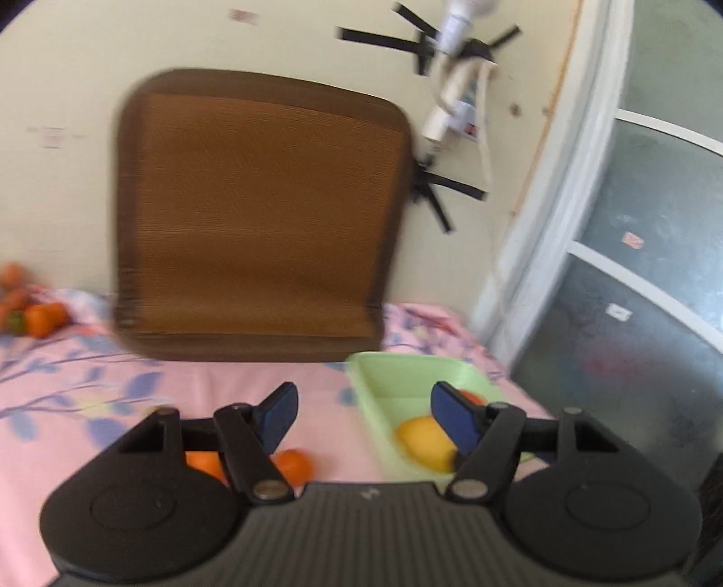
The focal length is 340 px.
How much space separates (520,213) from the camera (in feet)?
1.892

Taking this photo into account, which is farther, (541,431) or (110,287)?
(110,287)

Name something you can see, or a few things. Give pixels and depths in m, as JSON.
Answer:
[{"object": "tray", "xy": [406, 366], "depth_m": 0.371}, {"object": "pink sheet", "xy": [91, 384], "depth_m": 0.227}]

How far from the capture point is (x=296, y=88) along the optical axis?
313mm

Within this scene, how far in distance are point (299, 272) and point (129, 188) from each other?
242 millimetres

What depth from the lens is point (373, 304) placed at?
1.656 ft

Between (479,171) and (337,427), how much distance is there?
17.58 inches

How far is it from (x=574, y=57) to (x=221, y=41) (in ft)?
2.059

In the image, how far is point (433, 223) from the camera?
20.15 inches

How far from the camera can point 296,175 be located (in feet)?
1.198

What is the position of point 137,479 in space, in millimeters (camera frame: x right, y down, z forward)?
(-50, 36, 52)

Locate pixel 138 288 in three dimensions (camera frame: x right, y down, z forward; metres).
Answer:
(-0.283, -0.027, 0.340)

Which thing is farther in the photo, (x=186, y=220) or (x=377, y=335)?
(x=377, y=335)

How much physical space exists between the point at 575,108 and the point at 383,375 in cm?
59.2

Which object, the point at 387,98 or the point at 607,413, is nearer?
the point at 387,98

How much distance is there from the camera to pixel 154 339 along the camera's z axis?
32.0cm

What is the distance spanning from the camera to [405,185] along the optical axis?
0.435m

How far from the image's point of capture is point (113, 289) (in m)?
0.331
